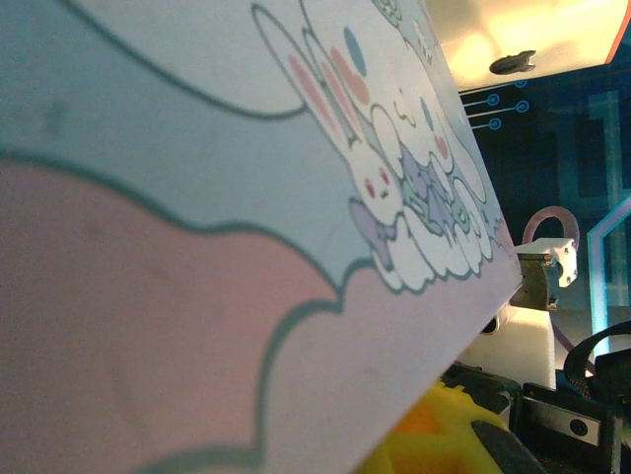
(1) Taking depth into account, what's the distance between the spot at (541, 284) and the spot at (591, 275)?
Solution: 49.8 cm
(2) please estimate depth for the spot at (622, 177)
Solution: 52.1 cm
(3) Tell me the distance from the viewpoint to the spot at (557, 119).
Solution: 55.0 cm
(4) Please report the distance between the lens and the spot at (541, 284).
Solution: 15.7 cm
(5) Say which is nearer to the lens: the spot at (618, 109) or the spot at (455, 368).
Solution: the spot at (455, 368)
